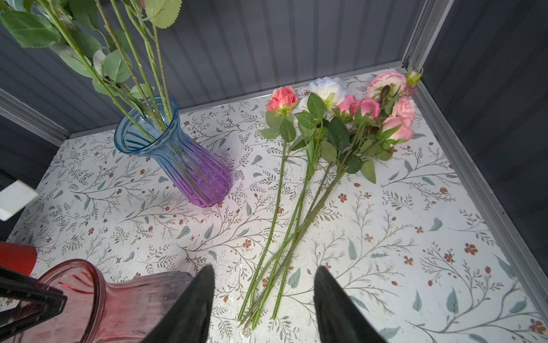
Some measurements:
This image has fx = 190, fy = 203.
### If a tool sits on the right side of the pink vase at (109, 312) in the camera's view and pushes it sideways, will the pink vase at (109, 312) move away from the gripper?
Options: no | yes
yes

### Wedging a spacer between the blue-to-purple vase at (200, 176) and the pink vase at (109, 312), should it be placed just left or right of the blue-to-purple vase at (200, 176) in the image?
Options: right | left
left

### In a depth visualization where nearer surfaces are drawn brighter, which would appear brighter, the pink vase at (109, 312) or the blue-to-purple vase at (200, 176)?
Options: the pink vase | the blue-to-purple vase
the pink vase

